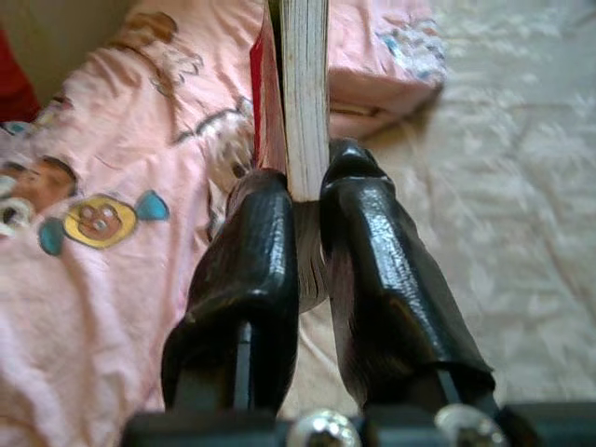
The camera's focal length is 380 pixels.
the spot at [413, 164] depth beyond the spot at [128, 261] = 0.108m
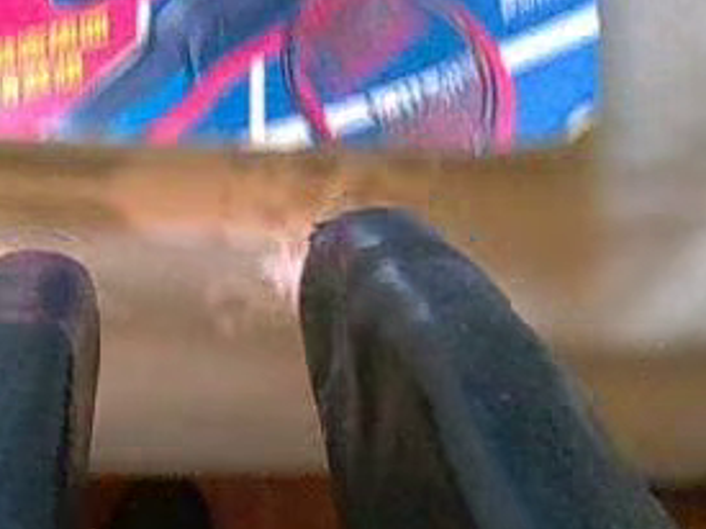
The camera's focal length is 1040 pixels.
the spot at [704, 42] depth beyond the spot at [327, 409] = 0.161m
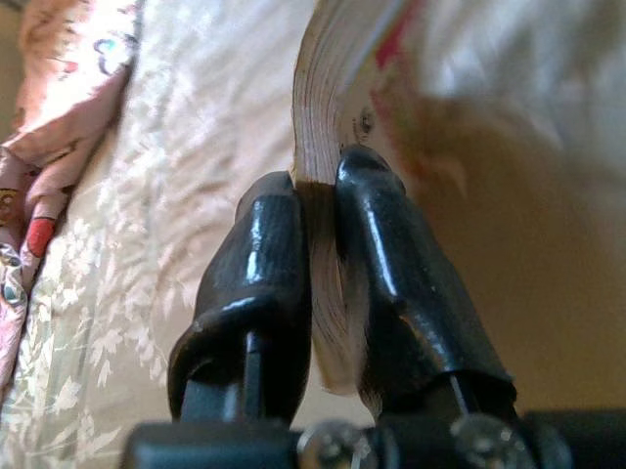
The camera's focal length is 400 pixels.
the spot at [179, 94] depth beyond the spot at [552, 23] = 0.313m
